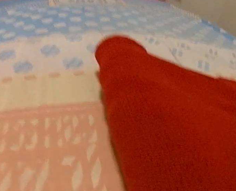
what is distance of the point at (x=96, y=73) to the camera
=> about 304 millimetres
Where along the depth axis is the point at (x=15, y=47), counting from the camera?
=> about 373 millimetres
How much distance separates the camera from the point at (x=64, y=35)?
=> about 428 millimetres
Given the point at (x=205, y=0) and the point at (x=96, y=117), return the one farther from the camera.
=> the point at (x=205, y=0)
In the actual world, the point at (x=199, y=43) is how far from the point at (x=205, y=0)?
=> about 1624 millimetres
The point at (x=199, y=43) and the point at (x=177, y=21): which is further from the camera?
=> the point at (x=177, y=21)
